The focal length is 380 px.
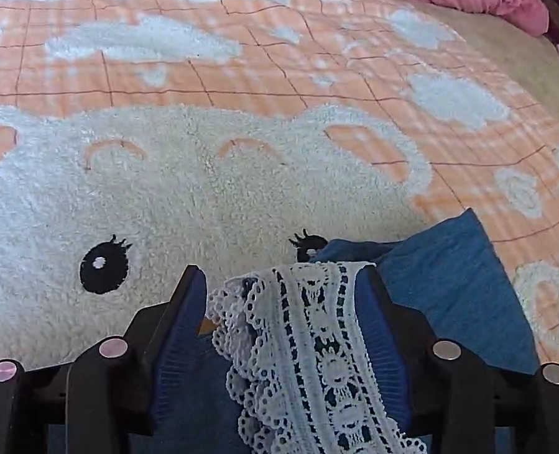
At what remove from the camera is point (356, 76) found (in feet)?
1.114

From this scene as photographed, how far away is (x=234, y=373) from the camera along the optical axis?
0.470ft

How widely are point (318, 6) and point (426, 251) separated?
368 millimetres

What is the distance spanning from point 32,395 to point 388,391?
7.9cm

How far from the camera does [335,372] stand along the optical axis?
0.458ft

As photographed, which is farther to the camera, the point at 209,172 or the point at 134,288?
the point at 209,172

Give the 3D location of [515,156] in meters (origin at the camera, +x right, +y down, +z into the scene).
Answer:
(0.253, -0.069, 0.348)

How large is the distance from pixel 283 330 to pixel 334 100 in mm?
228

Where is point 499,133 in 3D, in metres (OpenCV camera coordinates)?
(0.247, -0.098, 0.368)

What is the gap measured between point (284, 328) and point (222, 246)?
0.266ft

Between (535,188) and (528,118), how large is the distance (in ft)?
0.510

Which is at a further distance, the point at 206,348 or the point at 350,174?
the point at 350,174

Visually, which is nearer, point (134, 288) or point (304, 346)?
point (304, 346)

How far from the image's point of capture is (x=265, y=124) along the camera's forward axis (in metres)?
0.273

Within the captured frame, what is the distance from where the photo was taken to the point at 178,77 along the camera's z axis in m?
0.281

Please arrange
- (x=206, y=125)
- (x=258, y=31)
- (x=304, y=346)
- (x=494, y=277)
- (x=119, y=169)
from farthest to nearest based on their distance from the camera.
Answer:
(x=258, y=31) → (x=206, y=125) → (x=119, y=169) → (x=494, y=277) → (x=304, y=346)

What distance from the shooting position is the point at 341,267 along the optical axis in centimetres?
15.8

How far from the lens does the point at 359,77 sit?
340 mm

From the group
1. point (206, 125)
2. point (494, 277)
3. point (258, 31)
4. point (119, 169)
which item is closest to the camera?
point (494, 277)

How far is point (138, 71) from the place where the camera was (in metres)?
0.275

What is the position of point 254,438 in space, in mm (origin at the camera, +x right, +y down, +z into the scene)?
(-9, 82, 131)

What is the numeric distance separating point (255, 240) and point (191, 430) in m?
0.114

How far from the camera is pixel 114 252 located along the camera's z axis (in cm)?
18.9
